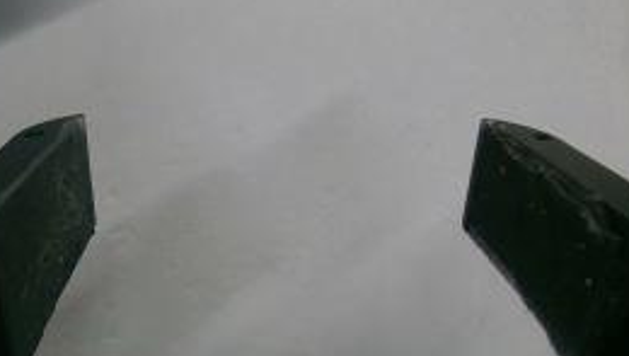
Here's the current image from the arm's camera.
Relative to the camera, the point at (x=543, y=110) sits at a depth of 17 cm.
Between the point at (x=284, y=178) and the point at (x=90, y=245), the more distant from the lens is the point at (x=284, y=178).
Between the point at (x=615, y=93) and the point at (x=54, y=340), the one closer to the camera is the point at (x=54, y=340).
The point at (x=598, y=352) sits 8 cm from the camera.
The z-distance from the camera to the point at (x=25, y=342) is 7 cm.
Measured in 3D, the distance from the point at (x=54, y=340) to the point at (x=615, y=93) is 18 cm.
